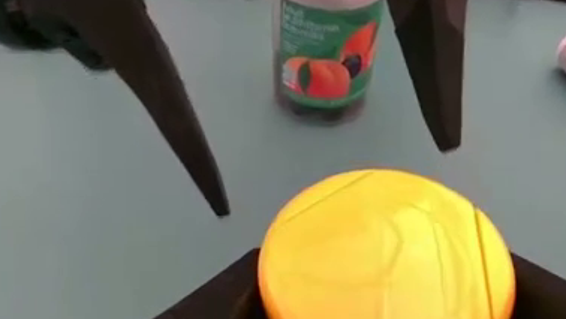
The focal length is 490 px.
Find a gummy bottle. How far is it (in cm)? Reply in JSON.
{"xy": [330, 9], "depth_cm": 24.1}
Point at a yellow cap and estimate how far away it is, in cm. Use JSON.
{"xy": [387, 273], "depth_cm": 8.3}
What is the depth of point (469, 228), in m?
0.090
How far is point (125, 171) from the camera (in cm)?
27.0
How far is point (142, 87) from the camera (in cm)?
14.1
